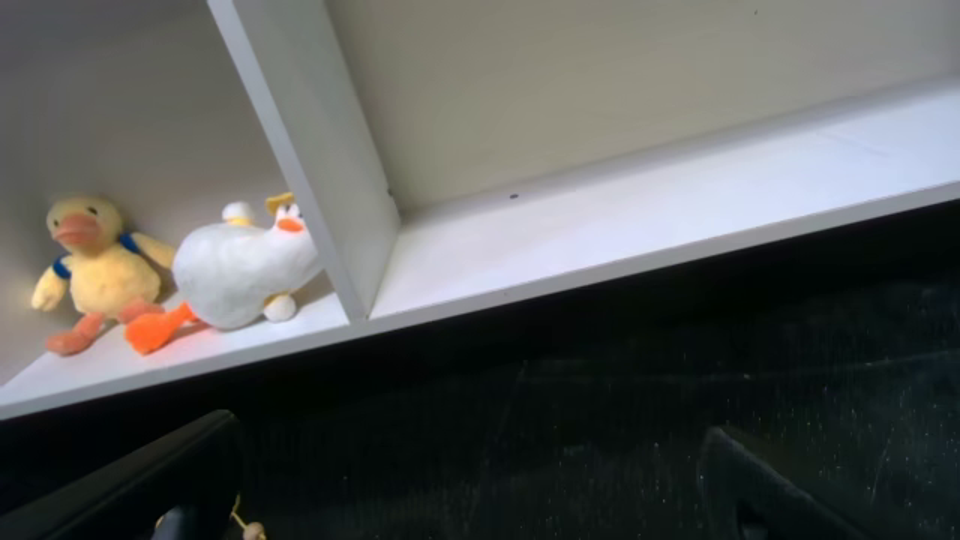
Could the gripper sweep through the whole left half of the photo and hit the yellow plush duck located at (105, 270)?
Yes.
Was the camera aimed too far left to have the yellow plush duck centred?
No.
